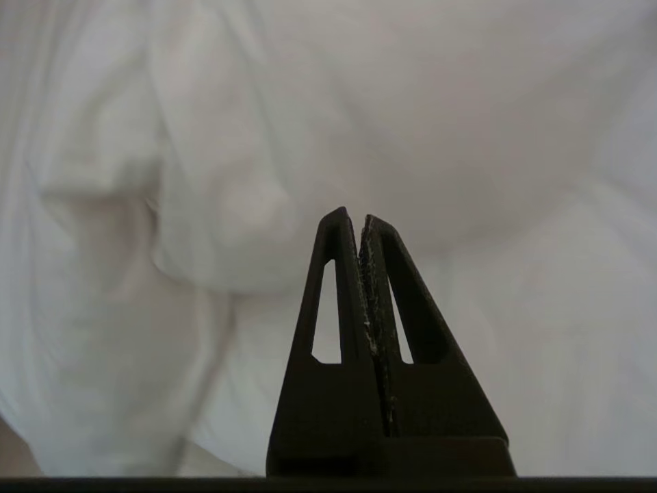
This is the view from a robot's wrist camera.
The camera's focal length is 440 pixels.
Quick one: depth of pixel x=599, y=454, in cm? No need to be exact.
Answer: 28
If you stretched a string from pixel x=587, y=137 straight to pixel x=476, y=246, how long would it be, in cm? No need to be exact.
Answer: 12
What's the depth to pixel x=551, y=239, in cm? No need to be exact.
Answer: 33
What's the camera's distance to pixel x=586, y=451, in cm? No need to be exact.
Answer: 29
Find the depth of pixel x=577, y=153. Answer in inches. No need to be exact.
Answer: 13
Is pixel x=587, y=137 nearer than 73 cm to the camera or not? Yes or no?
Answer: Yes.
